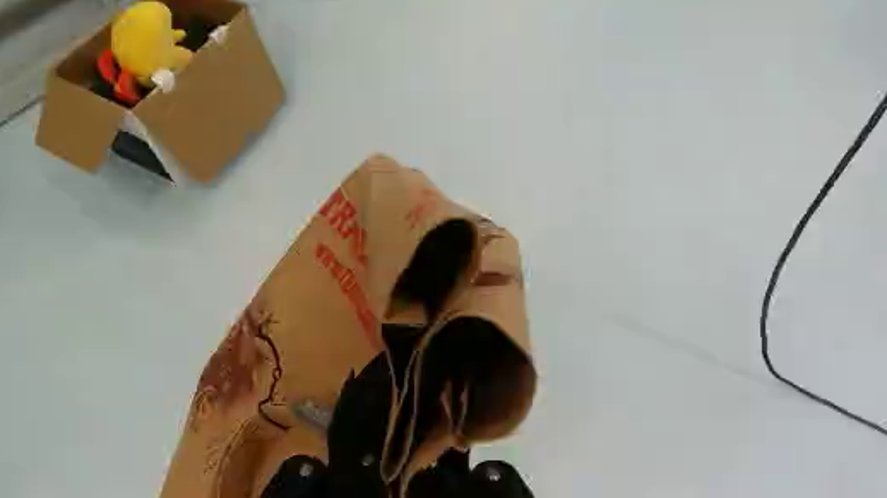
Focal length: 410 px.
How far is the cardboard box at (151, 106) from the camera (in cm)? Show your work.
Real size ~ 59.1 cm
Edge pixels: (78, 166), (254, 25)
Size in pixels = sqrt((254 - 78)**2 + (166 - 25)**2) = 226 px
Depth = focal length * real size / size in pixels = 410 * 59.1 / 226 = 107.2 cm
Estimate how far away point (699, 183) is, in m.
1.25
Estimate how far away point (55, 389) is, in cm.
97.1
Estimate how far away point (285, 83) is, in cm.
142.9
